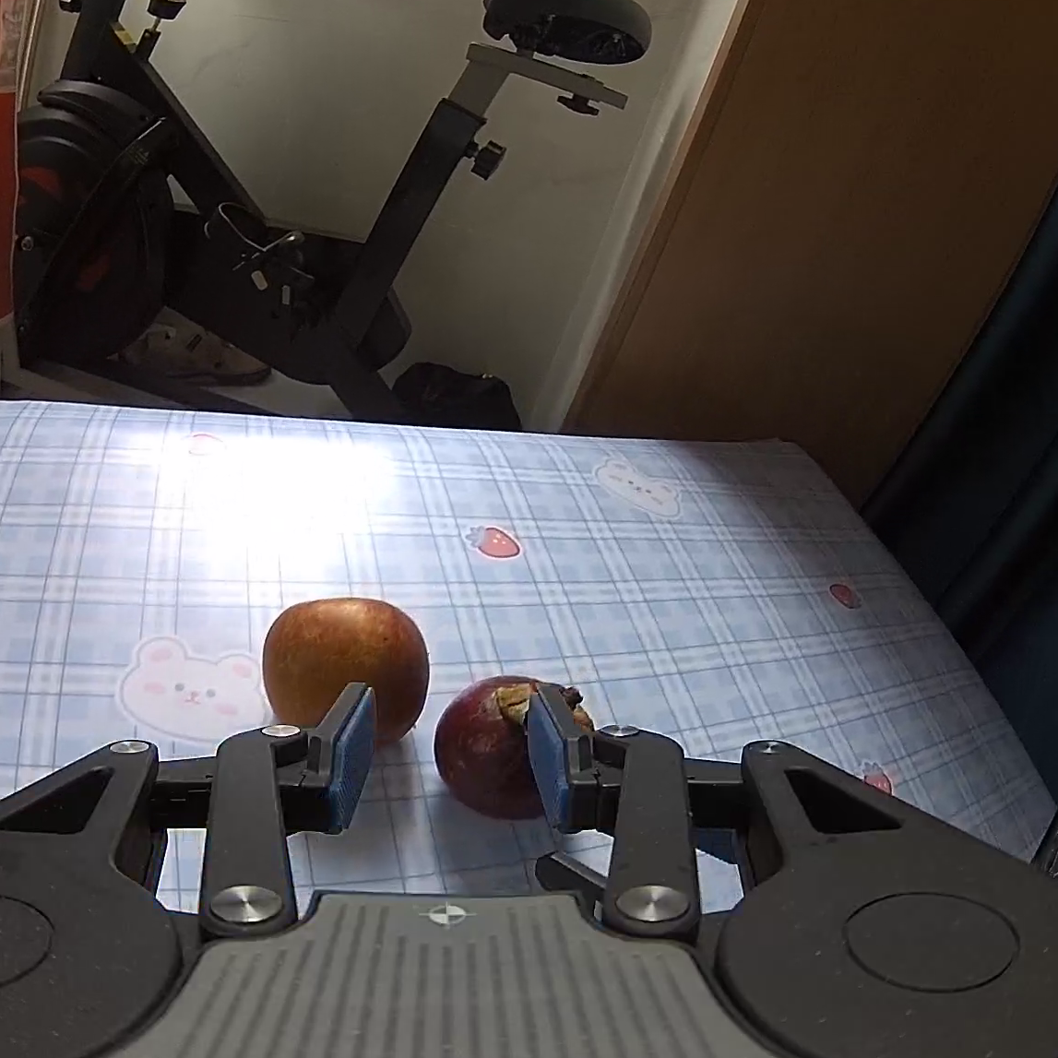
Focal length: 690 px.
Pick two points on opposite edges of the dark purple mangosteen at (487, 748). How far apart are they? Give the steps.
Actual size ≈ 5.3 cm
Edge pixels: (485, 679), (489, 816)
Size in pixels = √((489 − 485)² + (816 − 679)²) = 137 px
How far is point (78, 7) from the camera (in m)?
0.68
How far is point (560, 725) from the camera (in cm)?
12.2
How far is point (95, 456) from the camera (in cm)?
36.0
